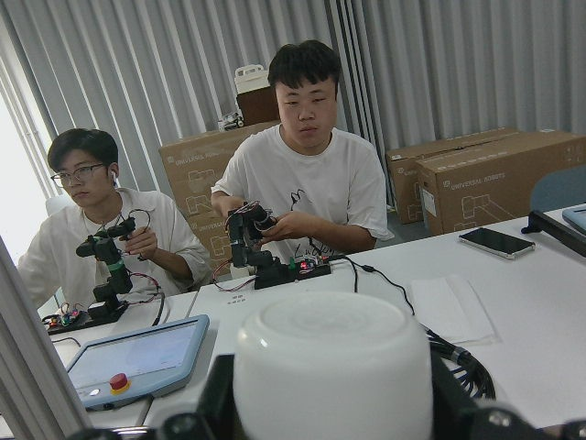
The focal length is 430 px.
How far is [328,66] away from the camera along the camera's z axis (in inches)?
42.19

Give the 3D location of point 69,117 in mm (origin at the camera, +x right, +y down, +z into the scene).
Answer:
(-1631, -738, 3070)

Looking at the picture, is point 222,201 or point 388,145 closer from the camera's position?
point 222,201

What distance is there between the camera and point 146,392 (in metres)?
0.729

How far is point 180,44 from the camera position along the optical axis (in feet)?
9.591

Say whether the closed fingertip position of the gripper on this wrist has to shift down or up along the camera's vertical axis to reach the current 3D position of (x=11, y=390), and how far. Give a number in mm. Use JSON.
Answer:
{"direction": "down", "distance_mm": 101}

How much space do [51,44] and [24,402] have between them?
3.189m

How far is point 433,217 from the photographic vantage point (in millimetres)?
2699

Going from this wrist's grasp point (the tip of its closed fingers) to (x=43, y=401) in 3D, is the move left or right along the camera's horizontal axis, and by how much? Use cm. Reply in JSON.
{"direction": "left", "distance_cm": 24.9}

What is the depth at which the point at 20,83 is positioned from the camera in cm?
294.1

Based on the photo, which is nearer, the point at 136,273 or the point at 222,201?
the point at 136,273

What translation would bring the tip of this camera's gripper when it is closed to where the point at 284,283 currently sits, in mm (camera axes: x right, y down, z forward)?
(-38, 101, 898)

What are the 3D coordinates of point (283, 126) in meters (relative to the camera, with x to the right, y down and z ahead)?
(-0.033, -0.270, 1.224)

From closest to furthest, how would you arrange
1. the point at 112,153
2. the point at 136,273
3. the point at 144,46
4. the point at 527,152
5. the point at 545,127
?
the point at 136,273 < the point at 112,153 < the point at 527,152 < the point at 144,46 < the point at 545,127

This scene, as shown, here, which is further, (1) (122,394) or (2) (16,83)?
(2) (16,83)

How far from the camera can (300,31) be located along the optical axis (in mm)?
2924

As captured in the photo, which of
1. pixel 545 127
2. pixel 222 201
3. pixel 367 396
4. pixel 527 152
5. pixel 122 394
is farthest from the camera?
pixel 545 127

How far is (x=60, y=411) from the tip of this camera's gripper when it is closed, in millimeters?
363

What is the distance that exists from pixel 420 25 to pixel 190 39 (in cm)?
159.2

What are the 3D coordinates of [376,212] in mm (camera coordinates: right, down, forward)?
(270, -26, 1408)

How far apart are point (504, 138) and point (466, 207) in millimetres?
646

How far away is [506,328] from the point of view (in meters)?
0.721

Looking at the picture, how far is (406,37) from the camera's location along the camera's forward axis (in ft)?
9.780

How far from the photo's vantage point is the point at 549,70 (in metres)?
3.051

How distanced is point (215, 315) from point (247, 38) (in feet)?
8.006

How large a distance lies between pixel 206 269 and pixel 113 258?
1.403 feet

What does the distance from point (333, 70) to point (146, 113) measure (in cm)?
233.0
